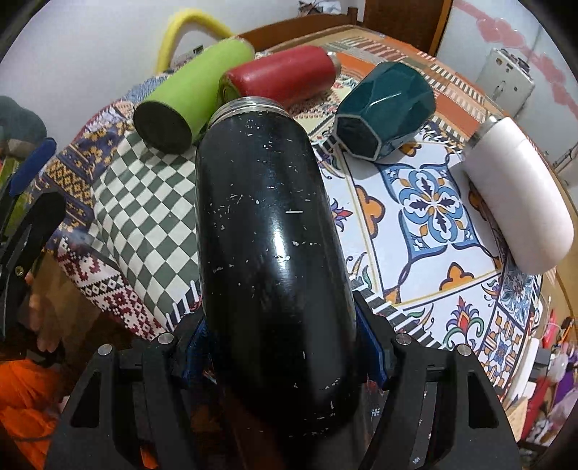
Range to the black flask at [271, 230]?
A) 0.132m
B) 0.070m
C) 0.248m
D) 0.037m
B
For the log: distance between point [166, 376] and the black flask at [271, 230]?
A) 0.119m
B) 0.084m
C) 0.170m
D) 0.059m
D
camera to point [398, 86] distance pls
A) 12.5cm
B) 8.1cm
A
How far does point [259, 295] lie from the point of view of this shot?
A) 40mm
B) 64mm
B
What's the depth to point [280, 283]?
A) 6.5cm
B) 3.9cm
A
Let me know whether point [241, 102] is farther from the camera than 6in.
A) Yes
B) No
B
